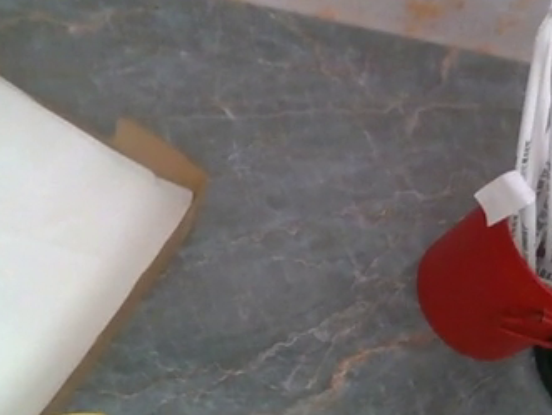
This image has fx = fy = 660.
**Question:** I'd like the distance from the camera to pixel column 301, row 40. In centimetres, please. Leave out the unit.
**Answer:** 50.1

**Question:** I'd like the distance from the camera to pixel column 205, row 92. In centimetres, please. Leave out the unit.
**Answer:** 46.0

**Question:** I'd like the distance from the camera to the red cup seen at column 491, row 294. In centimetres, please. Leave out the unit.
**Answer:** 35.0

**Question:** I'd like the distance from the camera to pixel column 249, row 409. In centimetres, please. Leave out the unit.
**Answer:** 37.4

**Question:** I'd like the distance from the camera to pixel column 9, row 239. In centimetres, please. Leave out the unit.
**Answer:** 35.8

